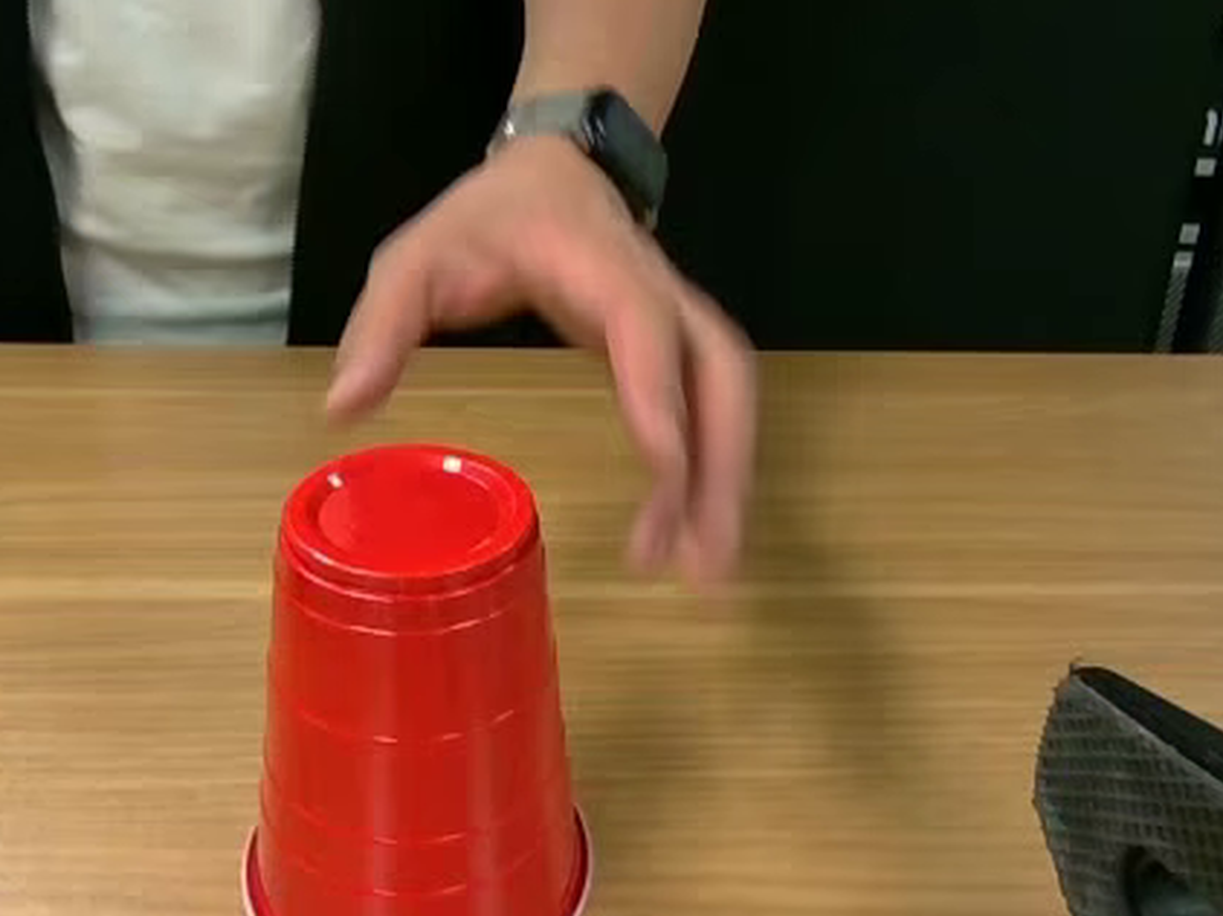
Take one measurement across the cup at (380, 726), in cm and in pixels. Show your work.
Physical size ≈ 7.5 cm
Edge pixels: (268, 726), (563, 726)
Size in pixels = 563 − 268 = 295 px
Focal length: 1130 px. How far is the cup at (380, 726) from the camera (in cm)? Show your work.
Distance = focal length × physical size / size in pixels = 1130 × 7.5 / 295 = 28.7 cm
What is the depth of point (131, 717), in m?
0.367
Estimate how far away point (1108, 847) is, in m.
0.084
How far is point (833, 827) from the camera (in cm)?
32.7
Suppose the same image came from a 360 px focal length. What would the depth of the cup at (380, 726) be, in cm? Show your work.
Distance = focal length × physical size / size in pixels = 360 × 7.5 / 295 = 9.2 cm
